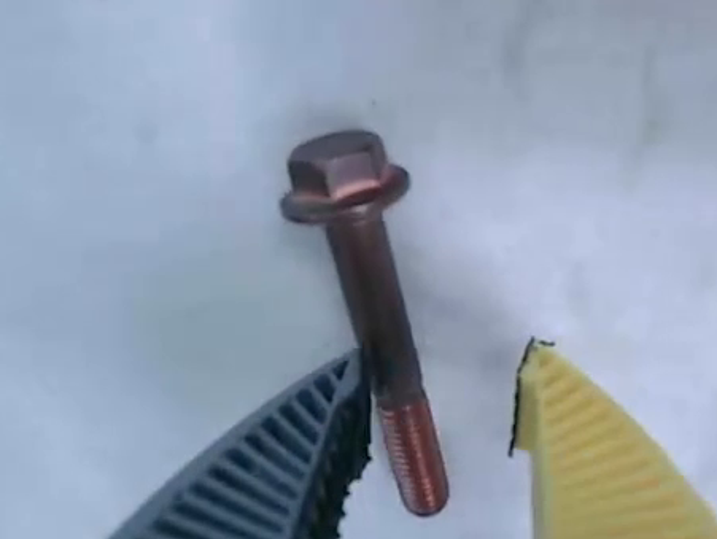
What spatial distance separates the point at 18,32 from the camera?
13.9 cm

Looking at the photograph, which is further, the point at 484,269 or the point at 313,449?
the point at 484,269

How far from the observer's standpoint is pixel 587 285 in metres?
0.144

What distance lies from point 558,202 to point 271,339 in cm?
6.7

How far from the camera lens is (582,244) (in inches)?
5.54

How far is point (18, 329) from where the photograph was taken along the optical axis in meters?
0.162

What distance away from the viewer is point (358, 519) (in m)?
0.171

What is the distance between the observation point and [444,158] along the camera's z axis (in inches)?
5.42

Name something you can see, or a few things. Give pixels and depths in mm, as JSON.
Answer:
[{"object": "copper bolt", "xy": [368, 312], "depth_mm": 131}]

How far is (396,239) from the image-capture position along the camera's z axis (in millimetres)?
145

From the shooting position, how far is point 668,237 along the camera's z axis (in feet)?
0.453

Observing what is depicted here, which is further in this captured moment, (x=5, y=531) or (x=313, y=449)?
(x=5, y=531)

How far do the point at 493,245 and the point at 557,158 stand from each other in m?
0.021

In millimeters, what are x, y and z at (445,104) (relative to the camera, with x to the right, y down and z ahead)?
(17, -31, 134)

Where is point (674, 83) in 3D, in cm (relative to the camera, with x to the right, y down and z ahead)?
(5.8, -3.4, 12.8)

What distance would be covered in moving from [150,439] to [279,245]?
0.187ft

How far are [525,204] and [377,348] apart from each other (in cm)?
4.1
